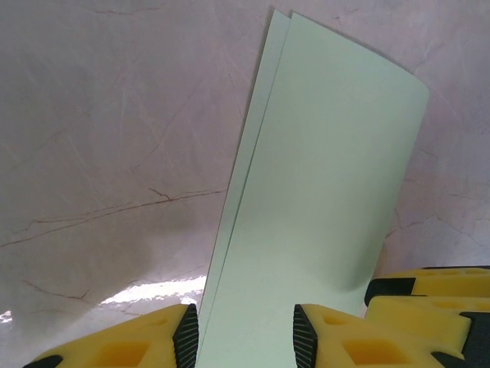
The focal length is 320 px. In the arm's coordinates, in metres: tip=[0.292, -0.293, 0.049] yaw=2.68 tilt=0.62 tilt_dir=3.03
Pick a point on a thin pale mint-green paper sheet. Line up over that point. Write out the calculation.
Thin pale mint-green paper sheet: pixel (344, 112)
Where the gripper would land: (198, 278)
Offset right in the image ~ 0.069 m
Offset up in the image ~ 0.058 m
Image right, in the arm's axes = (cos(yaw), sin(yaw)) = (cos(2.68), sin(2.68)) = (-0.895, 0.445)
Image up, in the arm's axes = (-sin(yaw), cos(yaw)) = (-0.445, -0.895)
Move = offset right * image right + offset up * image up = 0.069 * (-0.895, 0.445) + 0.058 * (-0.445, -0.895) = (-0.088, -0.021) m
Target = tip + move = (0.292, -0.293) + (-0.088, -0.021) = (0.204, -0.314) m
Length of the move = sqrt((-0.088)**2 + (-0.021)**2) = 0.090 m
Already lined up (within 0.02 m)? 0.090 >= 0.02, so no
